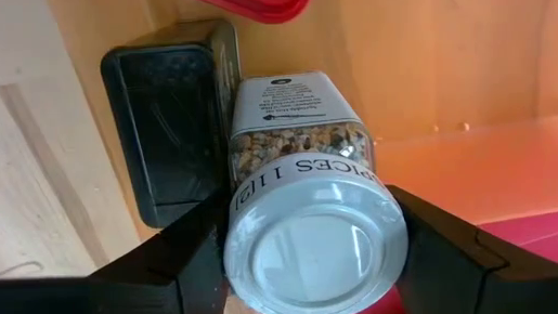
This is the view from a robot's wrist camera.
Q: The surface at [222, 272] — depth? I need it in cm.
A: ~8.7 cm
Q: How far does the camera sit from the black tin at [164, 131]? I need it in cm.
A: ~10.1 cm
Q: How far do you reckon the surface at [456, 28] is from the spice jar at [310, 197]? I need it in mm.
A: ~140 mm
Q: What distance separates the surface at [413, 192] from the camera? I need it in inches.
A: ~6.8 in
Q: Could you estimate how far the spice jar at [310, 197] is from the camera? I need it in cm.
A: ~8.2 cm
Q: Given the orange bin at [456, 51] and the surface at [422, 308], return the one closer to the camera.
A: The surface at [422, 308]
